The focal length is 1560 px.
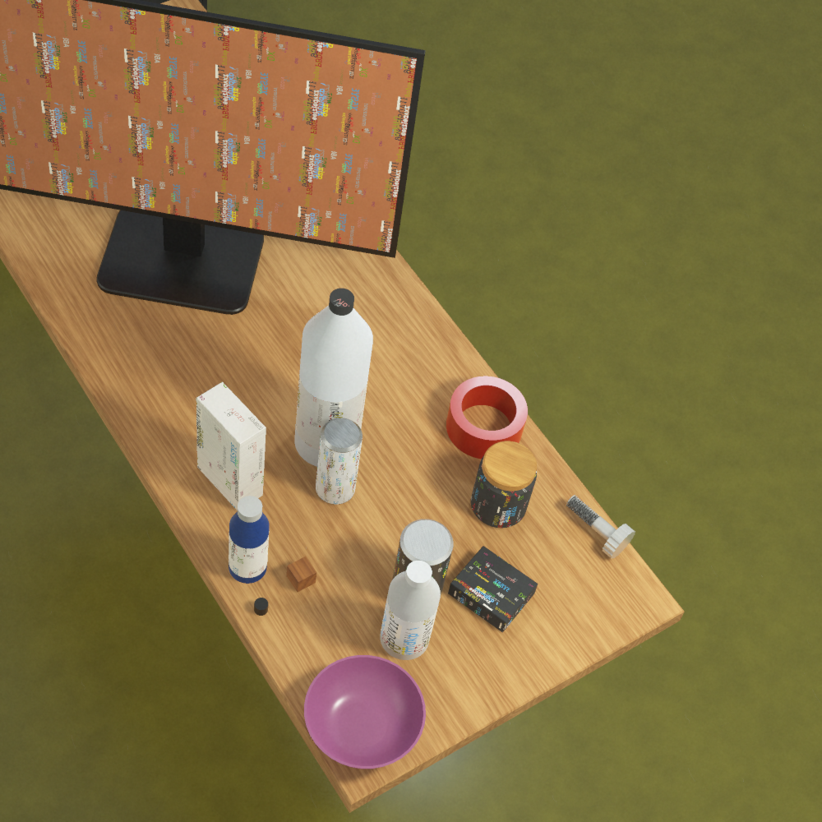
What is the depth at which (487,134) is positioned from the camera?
3581 millimetres

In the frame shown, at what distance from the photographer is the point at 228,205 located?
7.121 ft

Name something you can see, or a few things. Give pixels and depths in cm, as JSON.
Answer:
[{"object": "box", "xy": [230, 445], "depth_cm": 195.1}, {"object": "monitor", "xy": [205, 137], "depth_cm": 207.0}]

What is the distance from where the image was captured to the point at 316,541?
2.044 m

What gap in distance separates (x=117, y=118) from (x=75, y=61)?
0.103m

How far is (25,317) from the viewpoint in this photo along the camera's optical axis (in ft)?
10.335

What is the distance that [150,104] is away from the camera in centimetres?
203.5

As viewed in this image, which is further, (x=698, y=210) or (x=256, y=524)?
(x=698, y=210)

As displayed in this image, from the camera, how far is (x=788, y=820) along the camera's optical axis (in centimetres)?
270.4

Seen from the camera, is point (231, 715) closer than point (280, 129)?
No

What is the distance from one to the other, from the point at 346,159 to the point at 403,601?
601 millimetres

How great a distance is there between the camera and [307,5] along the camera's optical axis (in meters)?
3.768

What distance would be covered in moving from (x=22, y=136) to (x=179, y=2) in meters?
0.594

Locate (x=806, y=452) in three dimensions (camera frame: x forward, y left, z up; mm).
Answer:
(3159, -799, -84)

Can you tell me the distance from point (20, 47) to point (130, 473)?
1.141 meters

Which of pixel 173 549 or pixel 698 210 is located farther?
pixel 698 210

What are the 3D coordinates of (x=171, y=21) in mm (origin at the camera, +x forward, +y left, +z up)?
(1915, 293, 477)

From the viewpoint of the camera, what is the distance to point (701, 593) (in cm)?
294.6
